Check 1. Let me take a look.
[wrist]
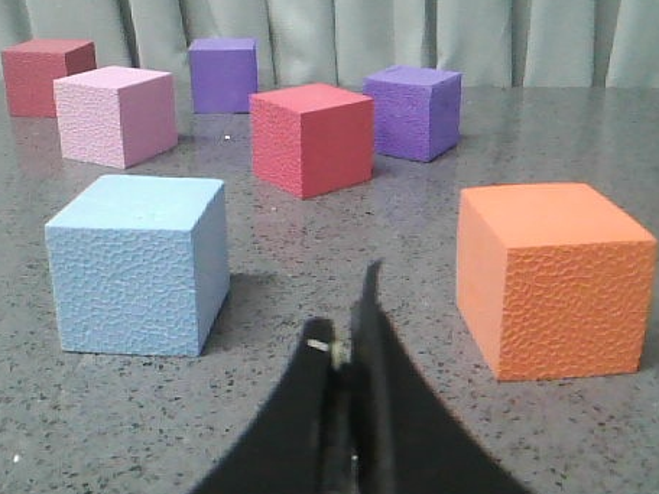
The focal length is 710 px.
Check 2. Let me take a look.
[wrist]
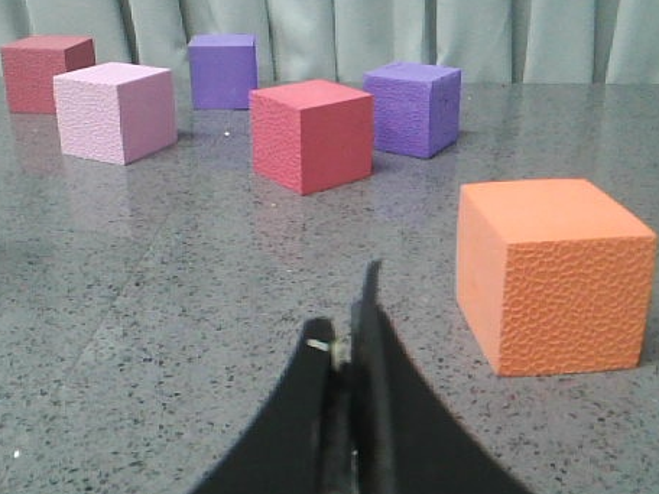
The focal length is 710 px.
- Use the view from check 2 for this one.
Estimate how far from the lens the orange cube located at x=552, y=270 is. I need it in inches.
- 10.6 inches.
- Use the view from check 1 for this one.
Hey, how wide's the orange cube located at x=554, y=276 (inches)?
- 3.3 inches.
